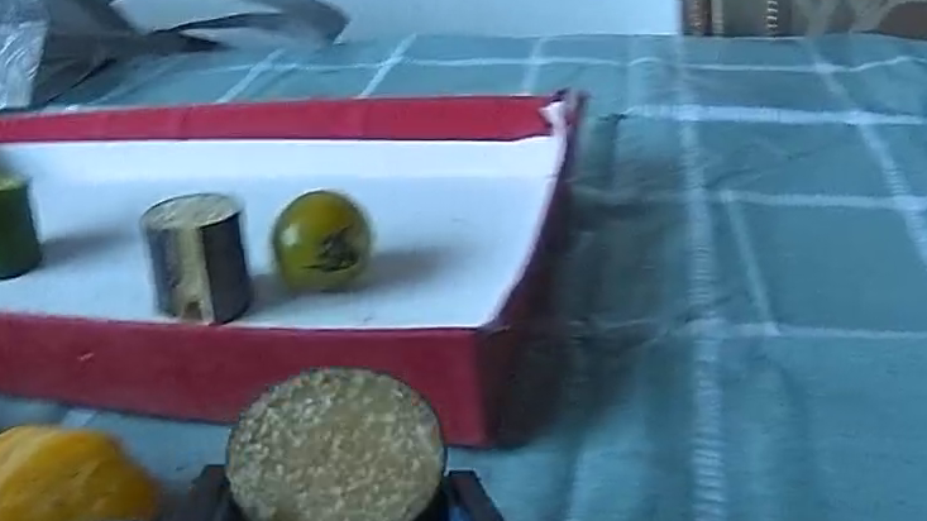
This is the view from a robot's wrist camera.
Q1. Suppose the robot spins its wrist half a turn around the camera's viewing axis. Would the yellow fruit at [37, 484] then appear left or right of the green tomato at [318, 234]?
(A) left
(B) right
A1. B

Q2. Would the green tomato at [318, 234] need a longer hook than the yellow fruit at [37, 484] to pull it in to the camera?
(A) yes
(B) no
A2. A

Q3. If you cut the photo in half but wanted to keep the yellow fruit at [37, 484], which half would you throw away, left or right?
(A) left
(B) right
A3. B

